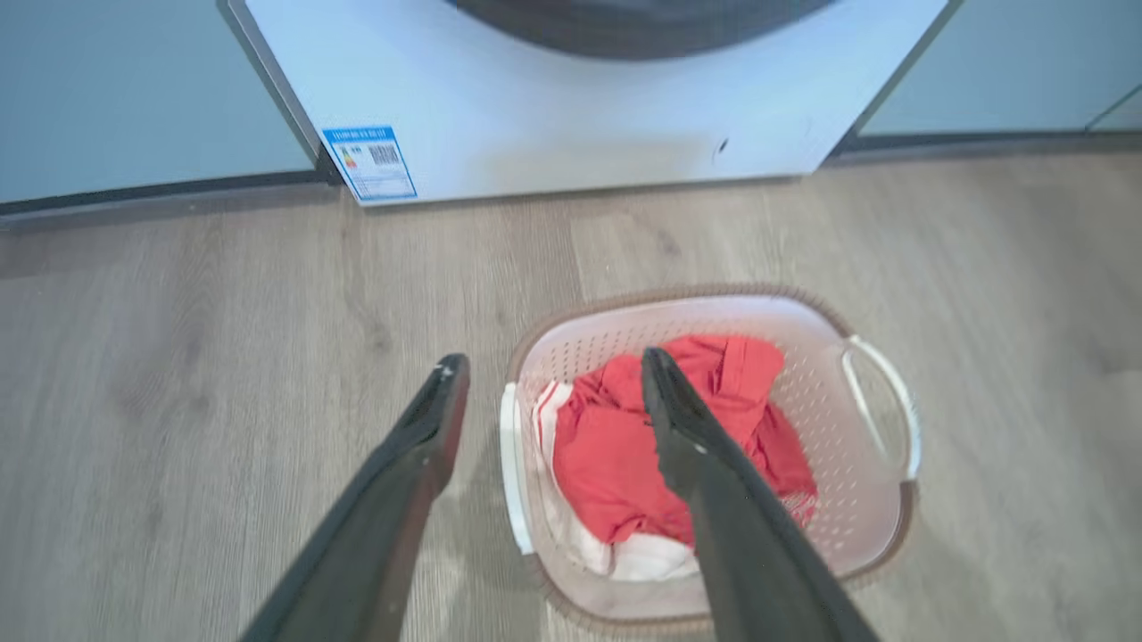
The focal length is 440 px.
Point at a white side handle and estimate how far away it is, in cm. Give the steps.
Location: (509, 408)
Endpoints: (505, 387), (521, 553)
Apparent span = √((521 − 505)² + (553 − 387)²) = 167 px
Actual span ≈ 10.9 cm
Distance = focal length × actual span / apparent span = 440 × 10.9 / 167 = 28.7 cm
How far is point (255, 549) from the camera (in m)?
0.391
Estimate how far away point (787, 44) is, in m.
0.400
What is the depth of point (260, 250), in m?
0.536
